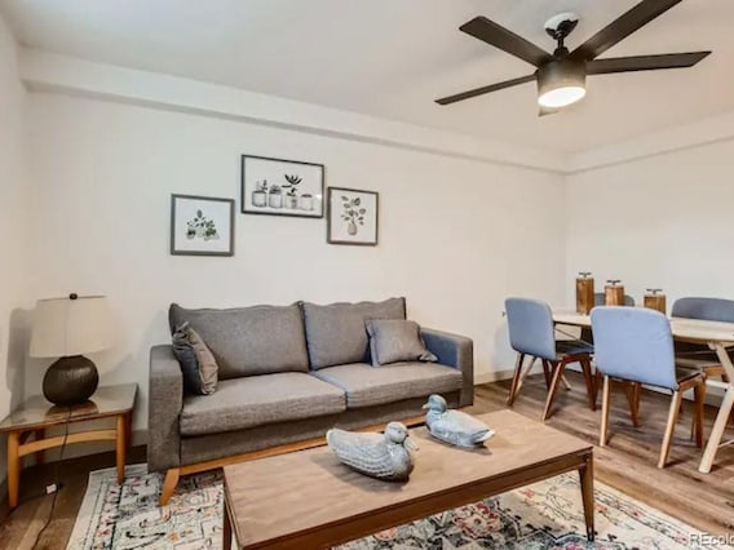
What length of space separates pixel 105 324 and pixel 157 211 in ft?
2.91

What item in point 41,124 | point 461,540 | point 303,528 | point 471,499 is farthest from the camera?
point 41,124

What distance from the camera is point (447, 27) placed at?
2.19 m

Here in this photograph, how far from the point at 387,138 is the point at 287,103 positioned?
2.90 feet

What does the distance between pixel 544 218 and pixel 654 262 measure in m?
1.12

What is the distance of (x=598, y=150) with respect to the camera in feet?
14.5

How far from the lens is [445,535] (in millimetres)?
1816

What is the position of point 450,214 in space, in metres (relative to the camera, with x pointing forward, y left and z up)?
(4.08, -0.80, 0.58)

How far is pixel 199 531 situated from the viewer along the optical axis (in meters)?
1.81

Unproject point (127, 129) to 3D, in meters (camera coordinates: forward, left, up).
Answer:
(2.75, 1.57, 0.95)

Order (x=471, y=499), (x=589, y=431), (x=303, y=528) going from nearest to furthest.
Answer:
(x=303, y=528) → (x=471, y=499) → (x=589, y=431)

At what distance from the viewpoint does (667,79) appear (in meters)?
2.85

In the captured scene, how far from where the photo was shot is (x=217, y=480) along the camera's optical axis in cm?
226

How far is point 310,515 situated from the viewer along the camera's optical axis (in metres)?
1.25

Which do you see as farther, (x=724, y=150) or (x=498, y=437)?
(x=724, y=150)

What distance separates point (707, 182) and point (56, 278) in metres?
5.06

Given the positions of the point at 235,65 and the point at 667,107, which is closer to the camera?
the point at 235,65

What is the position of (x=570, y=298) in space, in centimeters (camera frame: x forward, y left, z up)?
(485, -231, -27)

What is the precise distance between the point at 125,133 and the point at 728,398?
4.07 metres

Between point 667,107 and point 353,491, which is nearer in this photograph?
point 353,491

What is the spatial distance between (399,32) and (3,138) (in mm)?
2100

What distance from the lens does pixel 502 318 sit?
14.4 ft

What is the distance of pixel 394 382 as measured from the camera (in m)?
2.65
